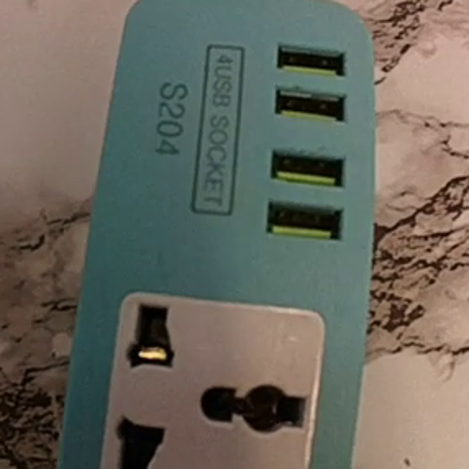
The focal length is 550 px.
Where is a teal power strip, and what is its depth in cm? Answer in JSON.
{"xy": [225, 315], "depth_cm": 8.9}
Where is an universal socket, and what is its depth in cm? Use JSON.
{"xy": [210, 427], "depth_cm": 8.6}
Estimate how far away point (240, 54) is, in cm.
9.7
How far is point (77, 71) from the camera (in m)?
0.134
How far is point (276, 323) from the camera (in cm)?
8.8
